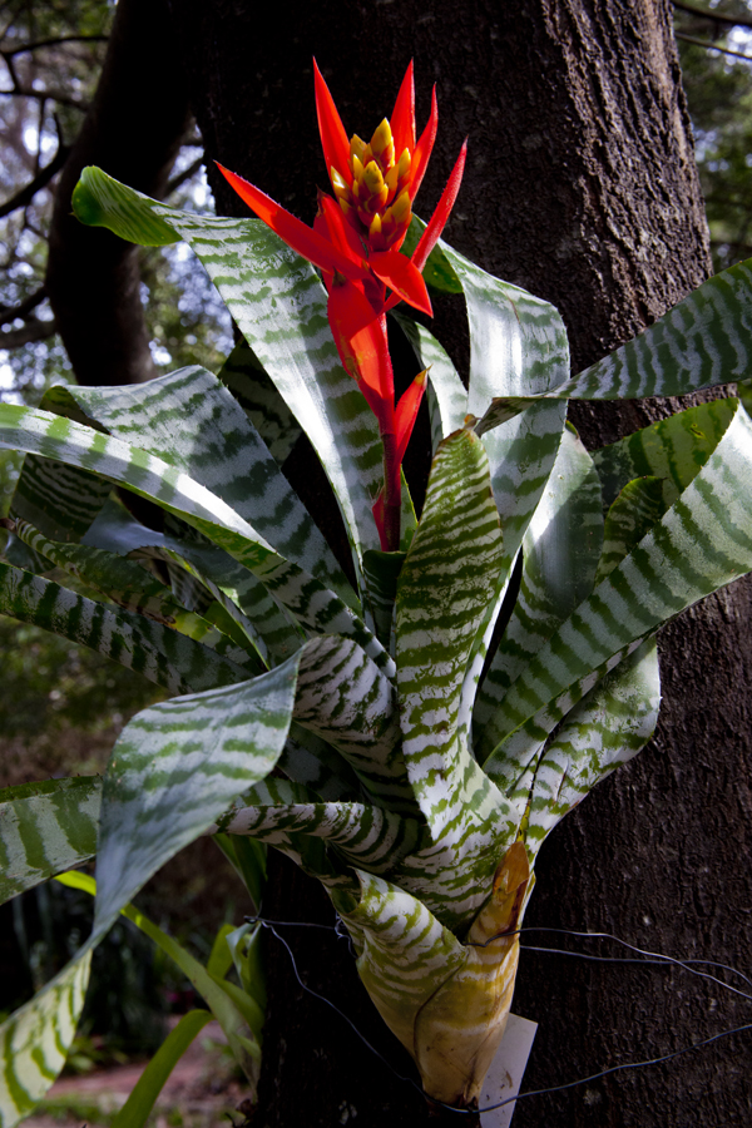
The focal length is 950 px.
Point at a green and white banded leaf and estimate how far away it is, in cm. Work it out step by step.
Location: (268, 330)
Endpoints: (95, 168), (377, 544)
Apparent size = sqrt((377 - 95)**2 + (544 - 168)**2) = 470 px
Actual size ~ 29.2 cm
Distance = focal length * actual size / apparent size = 950 * 29.2 / 470 = 59.0 cm
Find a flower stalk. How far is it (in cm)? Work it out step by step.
Location: (370, 261)
Endpoints: (313, 65), (389, 550)
Apparent size = sqrt((389 - 313)**2 + (550 - 65)**2) = 491 px
Actual size ~ 24.8 cm
Distance = focal length * actual size / apparent size = 950 * 24.8 / 491 = 48.0 cm
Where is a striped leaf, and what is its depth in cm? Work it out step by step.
Location: (438, 679)
Endpoints: (445, 920), (453, 435)
Apparent size = sqrt((453 - 445)**2 + (920 - 435)**2) = 485 px
Actual size ~ 23.7 cm
Distance = focal length * actual size / apparent size = 950 * 23.7 / 485 = 46.4 cm
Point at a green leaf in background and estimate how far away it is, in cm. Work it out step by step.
Location: (548, 570)
Endpoints: (480, 756), (588, 455)
Apparent size = sqrt((588 - 480)**2 + (756 - 455)**2) = 320 px
Actual size ~ 19.8 cm
Distance = focal length * actual size / apparent size = 950 * 19.8 / 320 = 58.8 cm
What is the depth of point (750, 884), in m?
0.639
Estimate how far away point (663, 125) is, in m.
0.800
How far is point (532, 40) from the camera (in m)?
0.767
